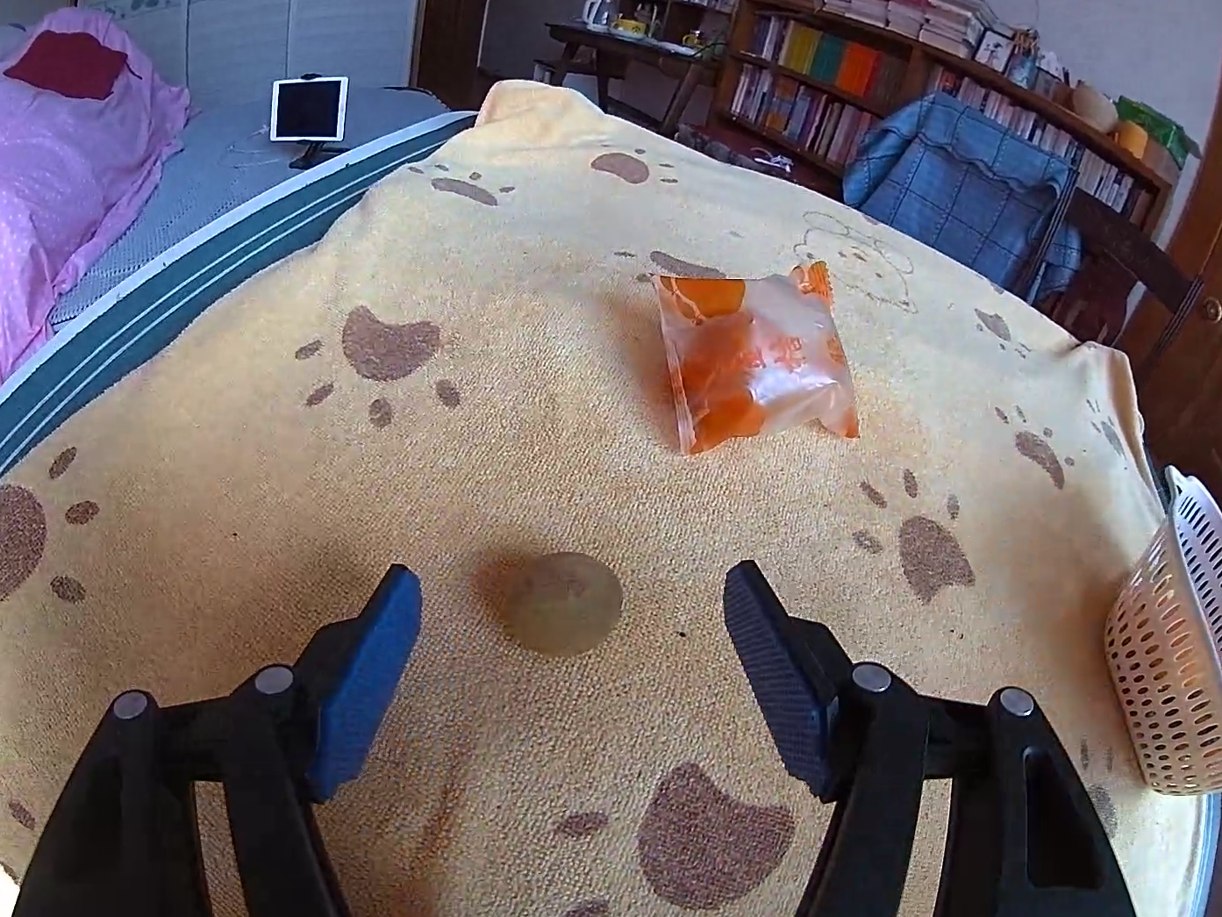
The small tan round fruit: how wide? [mm] A rough figure will do. Leave out the unit.
26
Where along the depth axis is the small tan round fruit, counting from the camera? [mm] A rough figure will do. Leave out the unit.
123
What's the depth of the bagged orange in this frame? [mm] A rough figure will do. Leave out the unit.
179
